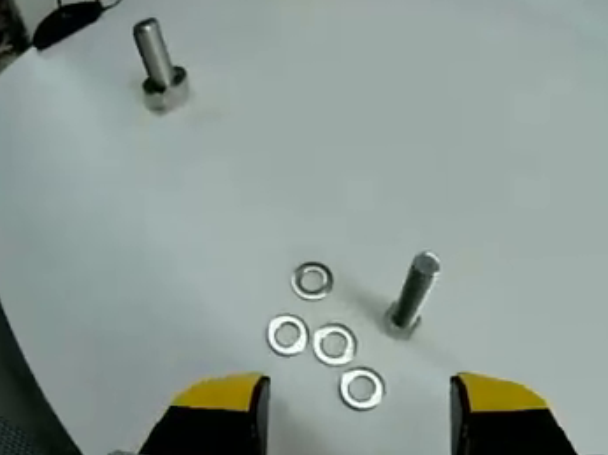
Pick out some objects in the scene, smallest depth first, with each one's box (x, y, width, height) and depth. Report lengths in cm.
- silver metal bolt: [385, 251, 56, 88], 14.5 cm
- silver metal bolt: [134, 18, 42, 73], 22.0 cm

